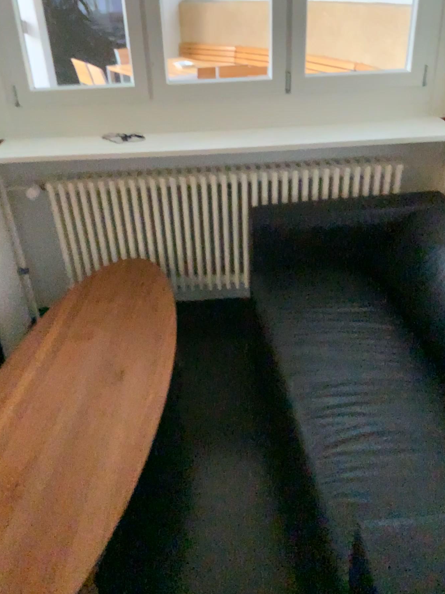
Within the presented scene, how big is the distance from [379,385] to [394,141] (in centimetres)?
109

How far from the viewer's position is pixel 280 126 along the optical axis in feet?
8.08

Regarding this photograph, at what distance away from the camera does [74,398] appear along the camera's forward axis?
5.47ft

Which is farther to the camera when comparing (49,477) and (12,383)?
(12,383)

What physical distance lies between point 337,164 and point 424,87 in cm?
54

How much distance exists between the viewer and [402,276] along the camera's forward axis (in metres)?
2.09

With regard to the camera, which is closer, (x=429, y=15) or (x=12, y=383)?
(x=12, y=383)

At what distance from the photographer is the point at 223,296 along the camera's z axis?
2.76 meters

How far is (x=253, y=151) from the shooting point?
7.40 feet

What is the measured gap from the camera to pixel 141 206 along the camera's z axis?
2507 mm

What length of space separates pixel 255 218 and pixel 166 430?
3.04 feet

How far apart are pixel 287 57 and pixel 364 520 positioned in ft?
6.26

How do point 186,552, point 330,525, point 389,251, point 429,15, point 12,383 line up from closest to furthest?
point 330,525
point 186,552
point 12,383
point 389,251
point 429,15

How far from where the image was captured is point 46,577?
1.17 metres

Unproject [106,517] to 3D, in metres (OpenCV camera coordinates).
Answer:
(-0.28, 0.53, 1.28)

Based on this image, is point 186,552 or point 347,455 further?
point 186,552

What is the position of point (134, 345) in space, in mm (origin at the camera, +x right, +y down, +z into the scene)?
(-314, 173, 1890)

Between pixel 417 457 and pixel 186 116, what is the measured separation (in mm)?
1786

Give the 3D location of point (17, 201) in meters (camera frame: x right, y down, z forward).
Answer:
(-0.97, -0.45, 2.49)

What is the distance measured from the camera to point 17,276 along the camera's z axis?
8.08 feet

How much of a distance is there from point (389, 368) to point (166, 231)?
1.31m

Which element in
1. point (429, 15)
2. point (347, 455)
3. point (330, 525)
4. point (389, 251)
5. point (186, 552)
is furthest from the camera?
point (429, 15)

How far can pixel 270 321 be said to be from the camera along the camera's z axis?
2.01 metres
